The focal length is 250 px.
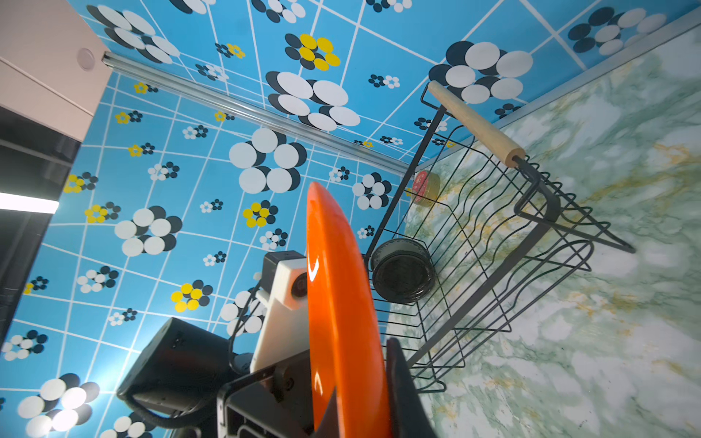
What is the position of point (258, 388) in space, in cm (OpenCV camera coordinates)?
(-6.8, 10.1, 14.9)

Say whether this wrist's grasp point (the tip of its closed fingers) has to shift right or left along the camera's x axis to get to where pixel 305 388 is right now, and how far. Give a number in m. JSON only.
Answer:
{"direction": "left", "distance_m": 0.021}

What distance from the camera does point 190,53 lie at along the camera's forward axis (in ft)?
1.95

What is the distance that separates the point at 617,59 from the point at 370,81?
1.337 feet

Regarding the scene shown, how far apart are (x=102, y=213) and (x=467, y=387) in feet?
3.13

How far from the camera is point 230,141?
0.76 metres

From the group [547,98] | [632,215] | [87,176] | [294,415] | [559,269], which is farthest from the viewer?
[87,176]

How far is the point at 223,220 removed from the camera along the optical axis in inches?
28.99

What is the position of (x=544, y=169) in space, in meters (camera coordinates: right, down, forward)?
(0.281, -0.065, 0.397)

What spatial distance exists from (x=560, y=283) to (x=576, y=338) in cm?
6.5

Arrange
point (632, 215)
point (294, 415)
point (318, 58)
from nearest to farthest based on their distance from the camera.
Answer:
1. point (294, 415)
2. point (632, 215)
3. point (318, 58)

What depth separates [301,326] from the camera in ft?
0.66

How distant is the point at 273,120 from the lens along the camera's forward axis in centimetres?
78.1

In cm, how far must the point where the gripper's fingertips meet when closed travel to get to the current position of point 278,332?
12.6

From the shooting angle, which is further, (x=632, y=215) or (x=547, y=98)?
(x=547, y=98)

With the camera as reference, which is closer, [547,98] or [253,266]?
[547,98]

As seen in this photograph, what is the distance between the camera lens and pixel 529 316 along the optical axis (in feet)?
1.19

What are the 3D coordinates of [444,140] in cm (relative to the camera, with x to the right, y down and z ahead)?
(21.1, -19.4, 69.9)

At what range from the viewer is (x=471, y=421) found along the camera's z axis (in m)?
0.41

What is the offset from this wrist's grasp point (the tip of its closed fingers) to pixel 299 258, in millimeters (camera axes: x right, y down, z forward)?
(-56, -16, 103)

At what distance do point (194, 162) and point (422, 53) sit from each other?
0.69m

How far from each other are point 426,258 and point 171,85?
84.0 centimetres

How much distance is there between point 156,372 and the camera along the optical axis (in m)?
0.19

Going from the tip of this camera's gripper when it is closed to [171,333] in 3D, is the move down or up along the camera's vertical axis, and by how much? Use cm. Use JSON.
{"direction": "down", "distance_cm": 4.4}

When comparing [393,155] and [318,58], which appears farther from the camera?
[393,155]

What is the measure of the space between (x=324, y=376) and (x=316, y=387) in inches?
0.55

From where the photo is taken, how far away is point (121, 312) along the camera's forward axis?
0.65 metres
